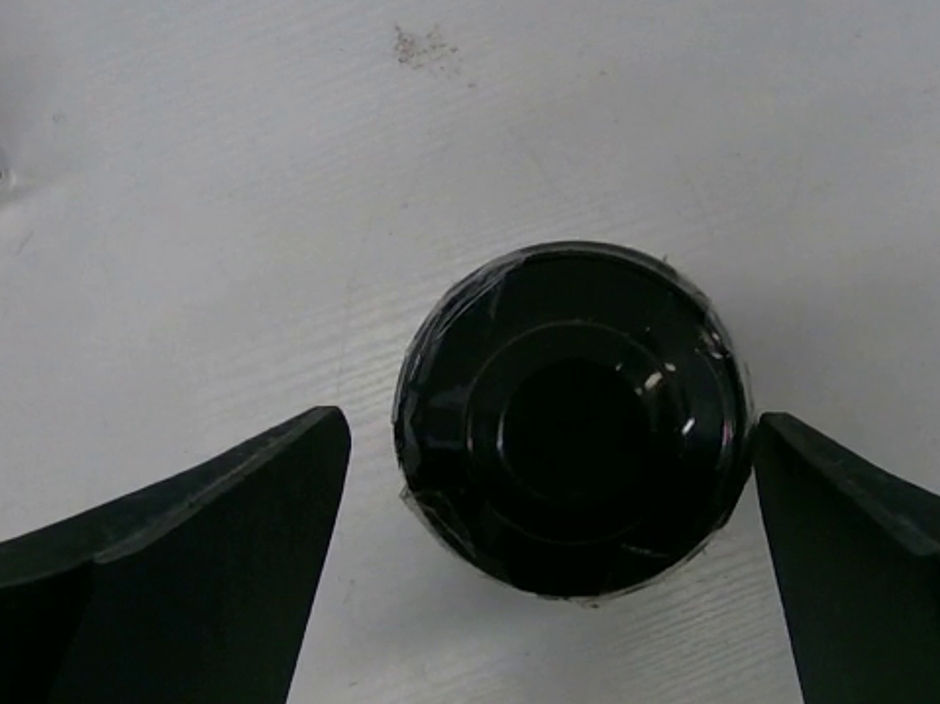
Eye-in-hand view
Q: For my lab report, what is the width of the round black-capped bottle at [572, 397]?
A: Approx. 5.6 cm.
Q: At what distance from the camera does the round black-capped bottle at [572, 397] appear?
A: Approx. 11.4 cm.
